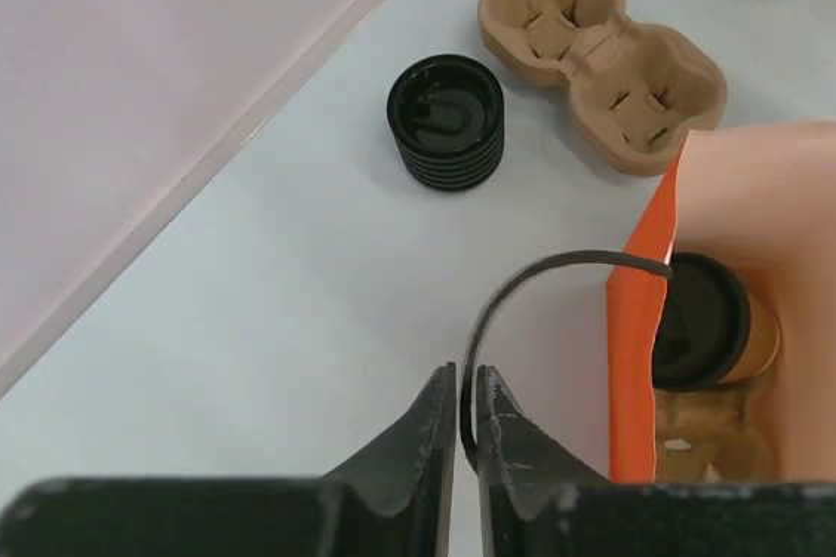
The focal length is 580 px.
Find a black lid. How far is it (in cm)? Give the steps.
Location: (707, 316)
Opposite edges: (691, 388), (717, 262)
Size in the image = sqrt((717 - 691)**2 + (388 - 262)**2) = 129 px
Real size ~ 8.4 cm
Depth = focal length * real size / size in the image = 580 * 8.4 / 129 = 37.8 cm
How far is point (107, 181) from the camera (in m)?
0.489
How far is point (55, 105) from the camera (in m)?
0.411
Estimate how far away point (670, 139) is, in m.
0.431
